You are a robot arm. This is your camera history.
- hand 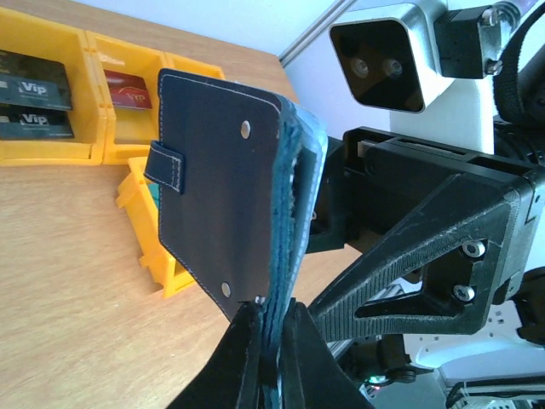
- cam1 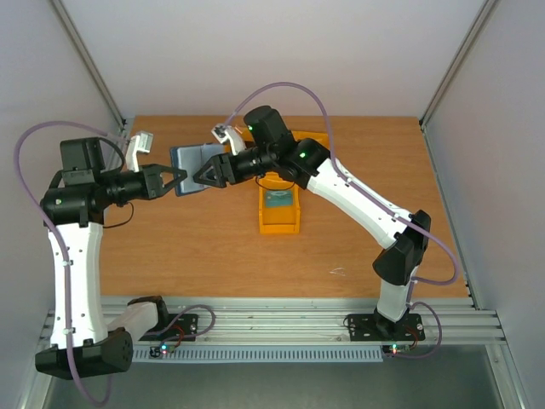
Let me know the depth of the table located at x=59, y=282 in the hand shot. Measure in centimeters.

38.1cm.

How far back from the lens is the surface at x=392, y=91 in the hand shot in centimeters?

14.3cm.

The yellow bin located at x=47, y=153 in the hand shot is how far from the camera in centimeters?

39.1cm.

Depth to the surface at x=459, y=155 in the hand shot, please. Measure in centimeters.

14.2cm.

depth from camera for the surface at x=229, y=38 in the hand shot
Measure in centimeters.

81.5cm.

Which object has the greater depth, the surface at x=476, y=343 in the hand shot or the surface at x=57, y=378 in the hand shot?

The surface at x=476, y=343 in the hand shot.

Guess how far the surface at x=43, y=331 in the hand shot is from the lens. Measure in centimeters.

35.2cm.

